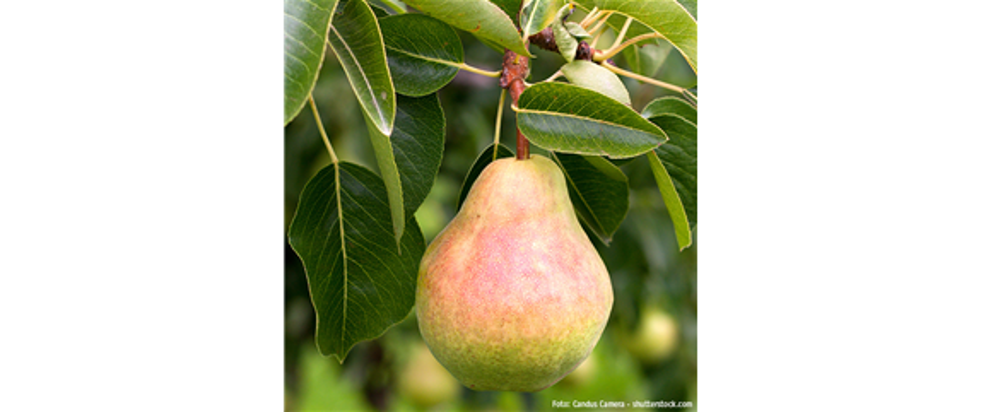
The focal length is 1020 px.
Is the breadth of the green leaf near [352, 257] smaller than 9.3 cm?
A. No B. Yes
Answer: B.
Teleop here, how wide is the ripe pear near [513, 282] so I can set the jaws?
A. 7 cm B. 26 cm C. 48 cm D. 14 cm
Answer: A.
Work out how long the pear stem near [515, 88] is.
A. 1 cm B. 2 cm C. 5 cm D. 9 cm
Answer: C.
